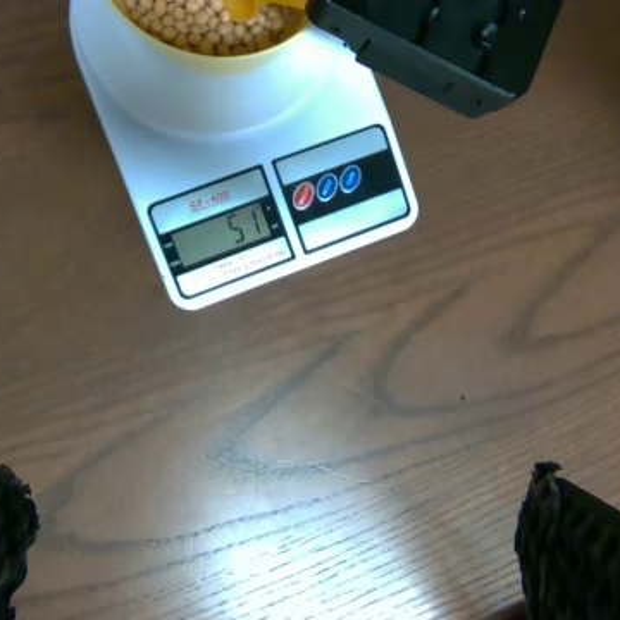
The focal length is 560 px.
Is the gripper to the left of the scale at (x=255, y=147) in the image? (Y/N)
N
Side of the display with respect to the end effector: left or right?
left
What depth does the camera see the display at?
311 mm
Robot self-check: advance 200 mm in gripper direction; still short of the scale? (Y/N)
Y
